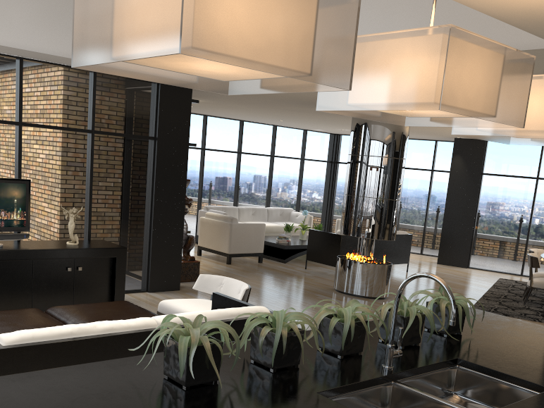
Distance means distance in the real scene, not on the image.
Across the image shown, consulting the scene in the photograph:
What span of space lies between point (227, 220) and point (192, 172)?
252 centimetres

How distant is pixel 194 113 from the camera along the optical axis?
13.3 meters

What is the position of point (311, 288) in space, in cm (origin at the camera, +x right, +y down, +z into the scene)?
(62, 131, 959)

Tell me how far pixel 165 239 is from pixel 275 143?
22.5 ft

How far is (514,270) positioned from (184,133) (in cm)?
819

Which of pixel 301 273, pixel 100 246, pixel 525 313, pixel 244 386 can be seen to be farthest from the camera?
pixel 301 273

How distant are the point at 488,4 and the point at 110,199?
5596mm

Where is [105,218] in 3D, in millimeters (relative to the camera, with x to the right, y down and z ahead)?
(-2100, 190, 7863)

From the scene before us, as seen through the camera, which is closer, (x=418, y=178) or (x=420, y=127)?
(x=420, y=127)

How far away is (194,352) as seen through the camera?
1983 mm

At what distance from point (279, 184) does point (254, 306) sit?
1064 cm

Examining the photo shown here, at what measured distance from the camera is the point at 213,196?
1383 cm

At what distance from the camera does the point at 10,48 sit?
6.46 m

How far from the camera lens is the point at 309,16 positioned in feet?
5.21

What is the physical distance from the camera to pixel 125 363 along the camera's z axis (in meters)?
2.23

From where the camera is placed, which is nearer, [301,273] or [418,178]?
[301,273]

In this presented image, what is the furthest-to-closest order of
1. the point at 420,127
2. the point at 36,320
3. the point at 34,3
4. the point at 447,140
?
the point at 447,140 → the point at 420,127 → the point at 34,3 → the point at 36,320

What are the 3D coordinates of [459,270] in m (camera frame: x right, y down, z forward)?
(3.96, 1.40, 13.06)

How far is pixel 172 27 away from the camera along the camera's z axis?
1.38 metres

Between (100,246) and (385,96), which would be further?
(100,246)

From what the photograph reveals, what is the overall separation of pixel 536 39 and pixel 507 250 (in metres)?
9.65

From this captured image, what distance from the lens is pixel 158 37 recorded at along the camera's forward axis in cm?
142

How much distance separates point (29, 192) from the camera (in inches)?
265
